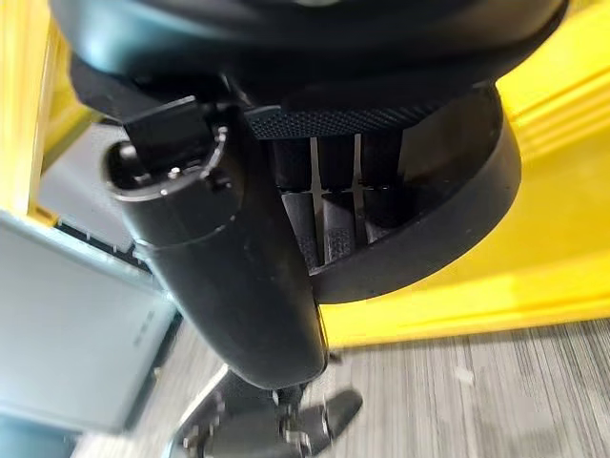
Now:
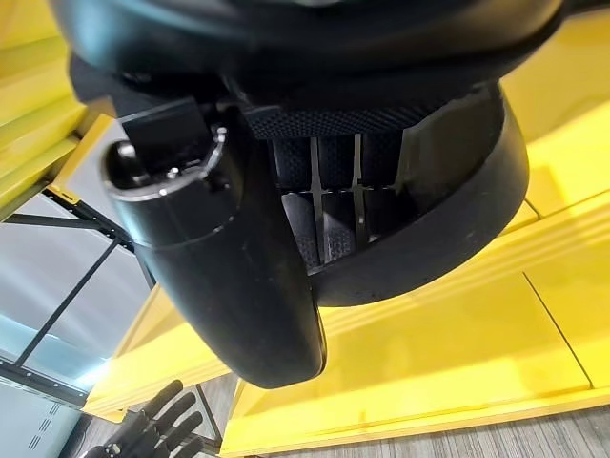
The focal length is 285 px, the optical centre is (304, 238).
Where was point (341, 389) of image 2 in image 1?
[417, 291]
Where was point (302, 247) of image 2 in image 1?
moved
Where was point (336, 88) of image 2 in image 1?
on the gripper
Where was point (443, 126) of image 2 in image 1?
on the gripper
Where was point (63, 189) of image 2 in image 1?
hidden
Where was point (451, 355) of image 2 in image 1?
[551, 251]
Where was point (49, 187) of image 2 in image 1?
hidden
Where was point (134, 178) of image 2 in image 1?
on the gripper
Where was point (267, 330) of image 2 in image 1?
on the gripper
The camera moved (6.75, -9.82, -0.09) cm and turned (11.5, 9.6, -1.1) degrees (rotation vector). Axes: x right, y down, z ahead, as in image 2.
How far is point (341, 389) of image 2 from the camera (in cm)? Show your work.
Match in image 1: (417, 291)
Lens distortion: small
Without the rotation = (417, 291) rotated by (-11.5, -9.6, 1.1) degrees = (368, 351)
Shift in y = 351 - 389 = -38 px
Pixels from centre = 351 - 238 = 113 px
Depth = (focal length * move down - pixels from centre * move ahead) / shift = (285 * (-9.82) - 113 * (-0.09)) / (-38) = (-2798.7 - (-10.17)) / (-38) = -2788.53 / (-38) = 73.4 cm
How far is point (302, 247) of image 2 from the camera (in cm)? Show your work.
Match in image 1: it moved, so can't triangulate
Depth ~ 11.8 cm
